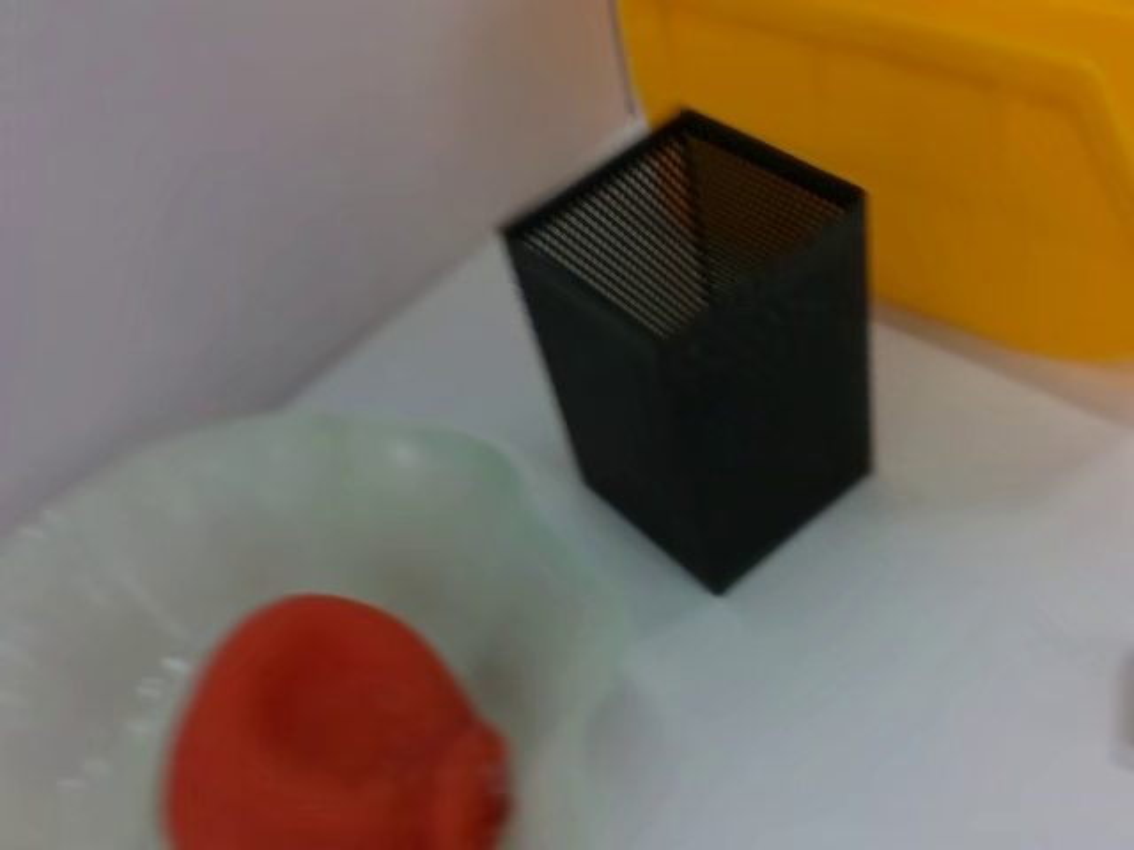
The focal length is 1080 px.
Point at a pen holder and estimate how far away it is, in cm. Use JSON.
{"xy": [709, 408], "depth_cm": 28.0}
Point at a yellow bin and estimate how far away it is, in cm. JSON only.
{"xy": [922, 144], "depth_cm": 33.1}
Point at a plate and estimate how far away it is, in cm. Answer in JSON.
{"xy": [445, 514], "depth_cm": 33.3}
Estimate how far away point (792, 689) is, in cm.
30.9
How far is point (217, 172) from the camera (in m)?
0.376
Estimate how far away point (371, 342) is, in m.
0.449
